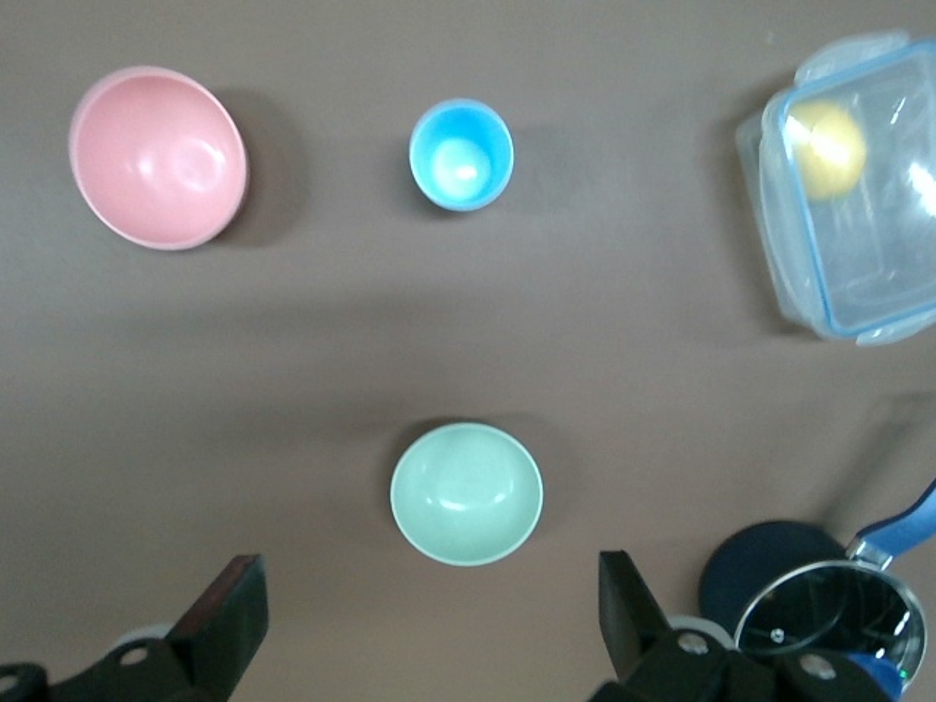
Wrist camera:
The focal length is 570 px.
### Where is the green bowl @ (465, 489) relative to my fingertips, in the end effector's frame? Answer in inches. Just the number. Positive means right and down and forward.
(0.3, 4.6, 14.8)

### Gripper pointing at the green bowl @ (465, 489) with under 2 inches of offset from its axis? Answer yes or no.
No

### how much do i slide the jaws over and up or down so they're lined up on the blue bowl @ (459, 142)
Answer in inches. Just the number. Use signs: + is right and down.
(0.2, -7.9)

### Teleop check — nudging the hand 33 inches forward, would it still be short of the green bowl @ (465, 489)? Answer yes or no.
No

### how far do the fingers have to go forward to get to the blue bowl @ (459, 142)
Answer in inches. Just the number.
13.4

